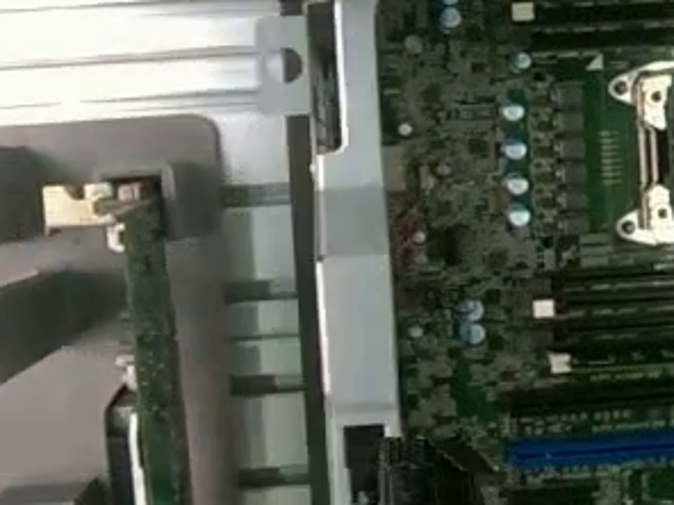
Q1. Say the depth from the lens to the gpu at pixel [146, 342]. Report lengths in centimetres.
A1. The gpu at pixel [146, 342] is at a depth of 30.8 centimetres.

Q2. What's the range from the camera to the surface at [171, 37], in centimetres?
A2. From where the picture was taken, the surface at [171, 37] is about 37.2 centimetres away.

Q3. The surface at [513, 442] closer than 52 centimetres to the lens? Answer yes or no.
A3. yes

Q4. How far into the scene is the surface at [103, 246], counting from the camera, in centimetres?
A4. Looking through the camera, the surface at [103, 246] is about 37.7 centimetres away.

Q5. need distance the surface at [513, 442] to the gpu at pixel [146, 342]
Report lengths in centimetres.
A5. From the surface at [513, 442] to the gpu at pixel [146, 342] it is 15.3 centimetres.

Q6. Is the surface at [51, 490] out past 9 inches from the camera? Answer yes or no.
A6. yes

